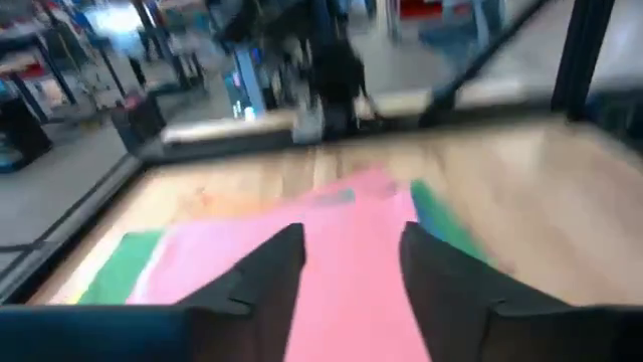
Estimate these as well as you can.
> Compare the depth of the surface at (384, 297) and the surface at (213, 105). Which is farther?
the surface at (213, 105)
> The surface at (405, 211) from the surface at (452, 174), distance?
95 mm
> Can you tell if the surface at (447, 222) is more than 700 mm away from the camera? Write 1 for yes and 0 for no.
0
